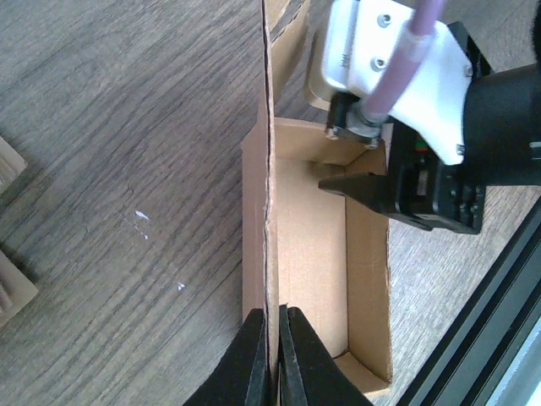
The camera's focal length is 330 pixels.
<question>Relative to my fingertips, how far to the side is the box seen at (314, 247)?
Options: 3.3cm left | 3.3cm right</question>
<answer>3.3cm right</answer>
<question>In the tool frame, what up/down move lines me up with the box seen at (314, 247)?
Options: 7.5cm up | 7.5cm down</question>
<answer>7.5cm down</answer>
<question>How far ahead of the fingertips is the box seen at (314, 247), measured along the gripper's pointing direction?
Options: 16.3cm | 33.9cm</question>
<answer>16.3cm</answer>
